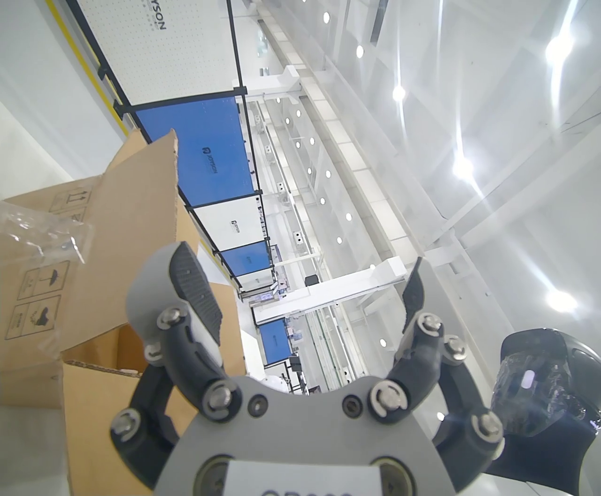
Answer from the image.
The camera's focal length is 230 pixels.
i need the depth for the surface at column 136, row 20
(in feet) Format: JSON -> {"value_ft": 4.8}
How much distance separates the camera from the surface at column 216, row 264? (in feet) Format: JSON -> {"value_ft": 14.3}
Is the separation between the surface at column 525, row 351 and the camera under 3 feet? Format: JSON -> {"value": true}
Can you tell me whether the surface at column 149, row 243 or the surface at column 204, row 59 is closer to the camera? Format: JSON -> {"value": "surface at column 149, row 243"}
